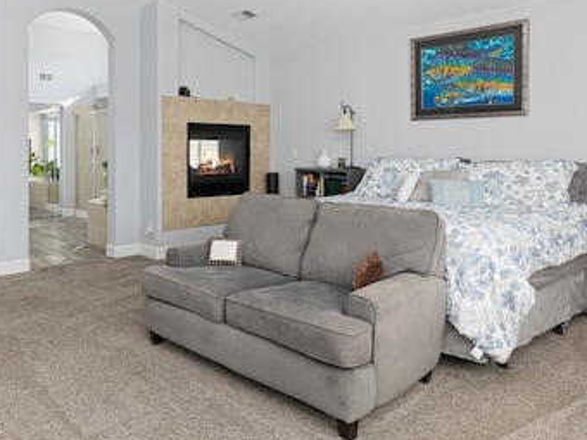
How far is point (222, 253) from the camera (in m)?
3.592
